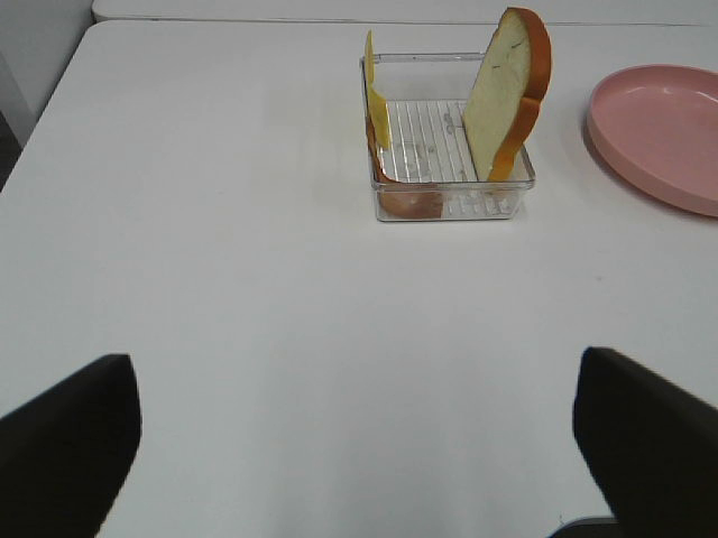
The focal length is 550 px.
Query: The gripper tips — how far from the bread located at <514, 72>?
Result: The bread located at <514, 72> is located 39.0 centimetres from the end effector's fingertips.
